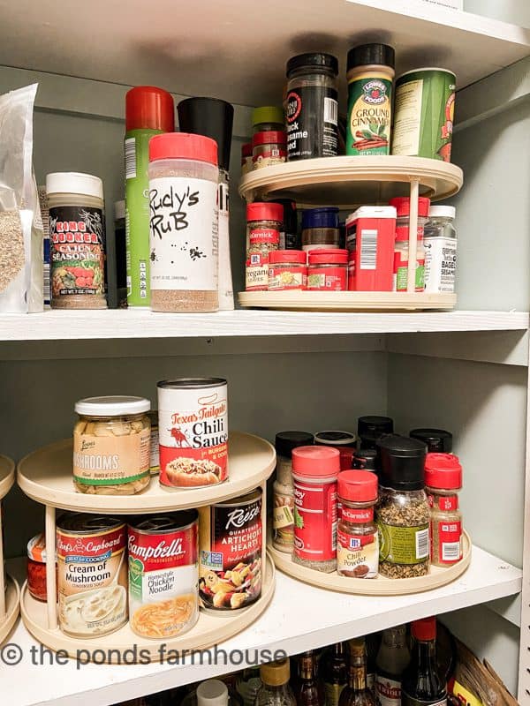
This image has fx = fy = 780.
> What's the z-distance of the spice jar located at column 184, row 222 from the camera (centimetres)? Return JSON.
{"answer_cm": 65.2}
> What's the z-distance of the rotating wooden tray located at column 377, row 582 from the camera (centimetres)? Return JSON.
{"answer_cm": 76.1}
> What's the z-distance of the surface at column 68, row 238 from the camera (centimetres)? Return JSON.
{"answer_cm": 69.9}
